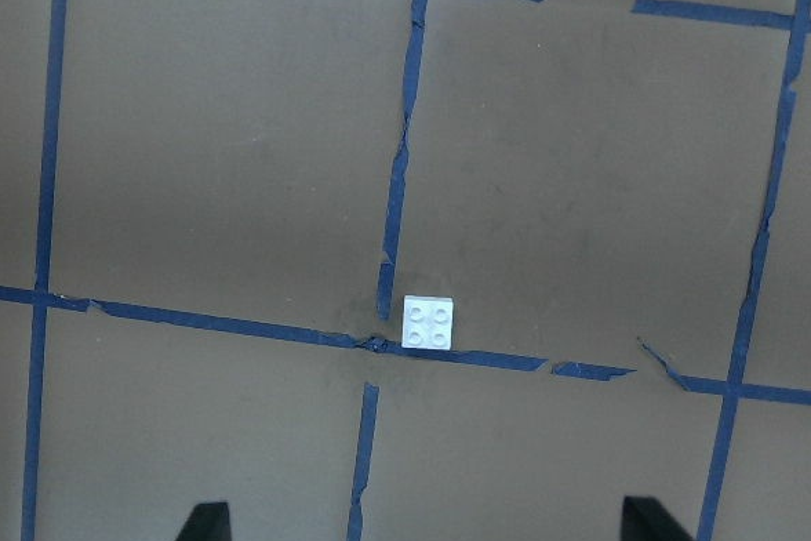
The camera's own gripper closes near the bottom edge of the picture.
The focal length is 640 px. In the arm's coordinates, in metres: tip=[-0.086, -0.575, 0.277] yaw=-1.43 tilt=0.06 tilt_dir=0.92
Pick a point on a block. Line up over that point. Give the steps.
Block: pixel (425, 315)
Where the gripper would land: (412, 347)
Offset right in the picture: about 0.008 m
Offset up in the picture: about 0.020 m
Picture right, in the arm's axes = (cos(yaw), sin(yaw)) = (cos(-1.43), sin(-1.43)) = (0.140, -0.990)
Picture up, in the arm's axes = (-sin(yaw), cos(yaw)) = (0.990, 0.140)
Move = offset right * picture right + offset up * picture up = 0.008 * (0.140, -0.990) + 0.020 * (0.990, 0.140) = (0.021, -0.005) m
New position = tip + move = (-0.086, -0.575) + (0.021, -0.005) = (-0.065, -0.580) m
Length of the move = sqrt(0.021^2 + (-0.005)^2) = 0.022 m
Lined up before the move (within 0.02 m)? 0.022 >= 0.02, so no
